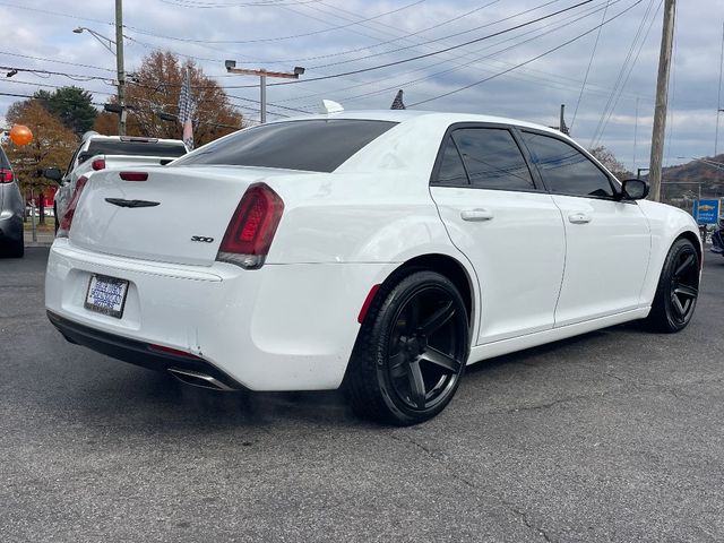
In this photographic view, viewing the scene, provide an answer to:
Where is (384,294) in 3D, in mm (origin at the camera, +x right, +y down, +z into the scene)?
(100, 105, 3312)

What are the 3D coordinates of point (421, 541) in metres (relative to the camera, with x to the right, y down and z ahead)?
(0.19, 0.87, 2.37)

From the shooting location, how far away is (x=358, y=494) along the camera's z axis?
2.70 metres

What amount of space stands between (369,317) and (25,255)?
9665 mm

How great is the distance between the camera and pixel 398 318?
3381 millimetres

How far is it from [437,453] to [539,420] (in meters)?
0.74

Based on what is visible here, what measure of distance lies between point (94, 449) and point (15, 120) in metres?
43.3

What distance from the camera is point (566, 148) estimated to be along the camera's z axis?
4.77 m

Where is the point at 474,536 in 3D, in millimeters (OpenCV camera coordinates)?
(371, 873, 2406)

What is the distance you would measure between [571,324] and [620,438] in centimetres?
121

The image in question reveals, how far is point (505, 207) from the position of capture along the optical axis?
3.92 m

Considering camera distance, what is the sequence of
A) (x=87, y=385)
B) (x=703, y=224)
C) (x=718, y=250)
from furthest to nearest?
(x=703, y=224) > (x=718, y=250) > (x=87, y=385)

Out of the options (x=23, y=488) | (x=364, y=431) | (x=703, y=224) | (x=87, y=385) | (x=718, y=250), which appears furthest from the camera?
(x=703, y=224)

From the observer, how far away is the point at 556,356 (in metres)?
5.00

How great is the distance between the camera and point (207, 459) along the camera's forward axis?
3.00 metres

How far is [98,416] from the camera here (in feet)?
11.5

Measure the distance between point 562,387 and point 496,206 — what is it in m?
1.18

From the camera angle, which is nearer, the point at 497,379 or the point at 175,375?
the point at 175,375

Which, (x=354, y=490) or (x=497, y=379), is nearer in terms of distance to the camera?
(x=354, y=490)

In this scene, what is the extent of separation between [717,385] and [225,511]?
3.19 metres

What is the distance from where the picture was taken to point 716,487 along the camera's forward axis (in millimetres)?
2863

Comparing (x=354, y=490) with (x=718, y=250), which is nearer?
(x=354, y=490)

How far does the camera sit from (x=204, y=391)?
3.93 metres
